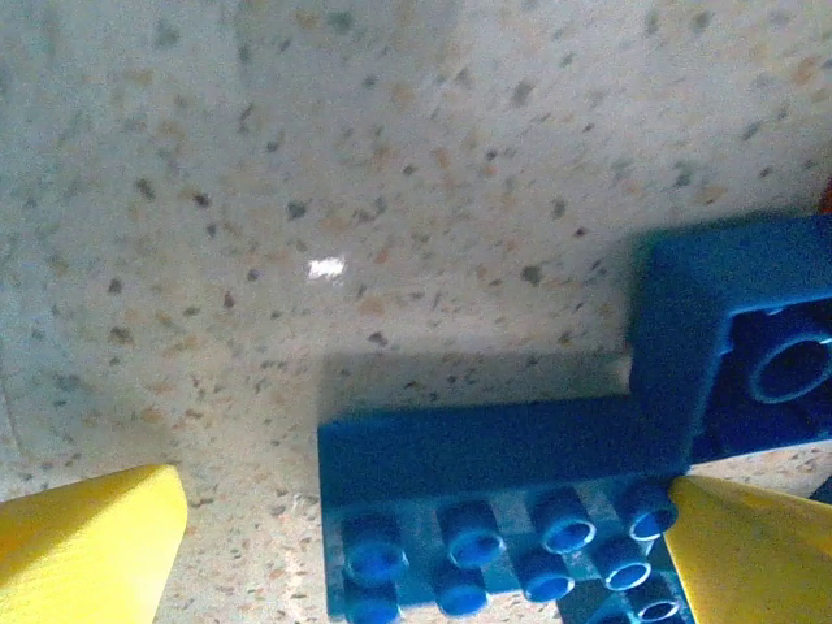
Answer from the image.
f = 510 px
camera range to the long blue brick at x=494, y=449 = 8.9 cm.
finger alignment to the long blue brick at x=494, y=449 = Right: 1.3 cm / up: 1.1 cm.
